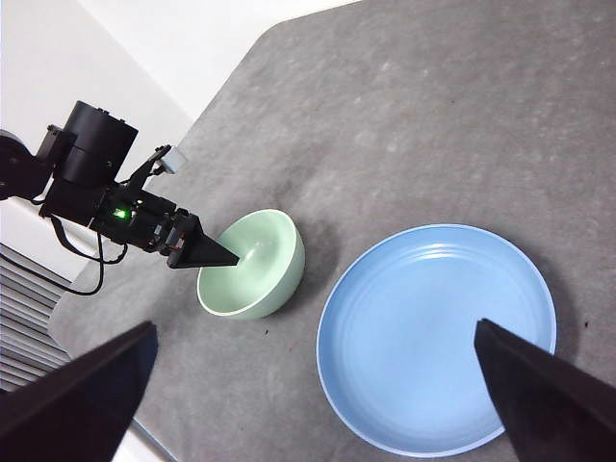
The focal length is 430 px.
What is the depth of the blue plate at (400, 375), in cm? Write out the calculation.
Real size ≈ 19.6 cm
Edges: (366, 440), (497, 235)
Size in pixels = √((497 - 366)² + (440 - 235)²) = 243 px
Depth = focal length · real size / size in pixels = 430 · 19.6 / 243 = 34.7 cm
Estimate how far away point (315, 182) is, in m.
0.58
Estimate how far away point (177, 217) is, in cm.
45.7
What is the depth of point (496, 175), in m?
0.43
